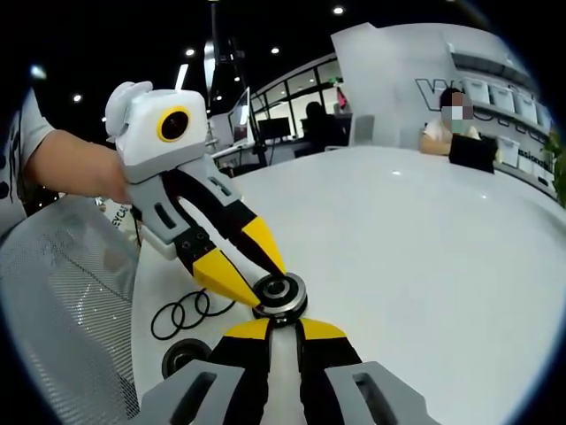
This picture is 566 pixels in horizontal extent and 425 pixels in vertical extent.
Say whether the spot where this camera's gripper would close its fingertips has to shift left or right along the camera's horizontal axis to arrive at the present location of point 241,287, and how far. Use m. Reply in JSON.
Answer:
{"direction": "left", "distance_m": 0.031}

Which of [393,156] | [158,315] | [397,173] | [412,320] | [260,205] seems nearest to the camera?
[412,320]

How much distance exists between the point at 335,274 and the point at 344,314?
0.04m

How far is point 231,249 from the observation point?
0.747ft

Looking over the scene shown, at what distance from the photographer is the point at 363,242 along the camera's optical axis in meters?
0.19

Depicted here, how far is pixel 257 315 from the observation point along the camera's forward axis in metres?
0.12

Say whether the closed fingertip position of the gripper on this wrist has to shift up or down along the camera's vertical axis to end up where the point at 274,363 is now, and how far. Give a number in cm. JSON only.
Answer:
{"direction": "down", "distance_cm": 2.6}

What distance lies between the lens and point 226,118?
4.19m

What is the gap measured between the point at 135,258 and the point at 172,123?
0.900 feet

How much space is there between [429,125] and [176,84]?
350.3cm

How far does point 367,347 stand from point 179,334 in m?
0.14

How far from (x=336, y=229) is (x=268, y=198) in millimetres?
190

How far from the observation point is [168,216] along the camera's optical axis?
0.373ft

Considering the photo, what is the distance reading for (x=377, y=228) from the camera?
212 mm

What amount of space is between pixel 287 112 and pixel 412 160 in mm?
3918

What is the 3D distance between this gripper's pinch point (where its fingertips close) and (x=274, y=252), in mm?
44

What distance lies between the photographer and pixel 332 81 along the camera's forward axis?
2603 mm

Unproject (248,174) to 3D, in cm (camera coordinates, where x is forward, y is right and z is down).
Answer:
(67.5, -13.8, -18.7)

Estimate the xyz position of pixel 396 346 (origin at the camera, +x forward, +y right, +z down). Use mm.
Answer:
(85, 72, 78)

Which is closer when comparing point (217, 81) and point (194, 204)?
point (194, 204)

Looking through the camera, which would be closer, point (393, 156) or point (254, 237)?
point (254, 237)

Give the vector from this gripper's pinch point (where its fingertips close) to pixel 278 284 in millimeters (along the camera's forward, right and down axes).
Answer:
(7, -9, -18)

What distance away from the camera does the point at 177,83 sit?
2065 mm

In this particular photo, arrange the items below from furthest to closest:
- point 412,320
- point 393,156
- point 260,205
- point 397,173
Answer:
point 393,156
point 397,173
point 260,205
point 412,320

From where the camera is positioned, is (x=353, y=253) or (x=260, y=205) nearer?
(x=353, y=253)

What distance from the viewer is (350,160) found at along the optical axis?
62.8cm

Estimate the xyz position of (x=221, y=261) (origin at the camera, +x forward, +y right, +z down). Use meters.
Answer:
(0.113, -0.040, 0.023)
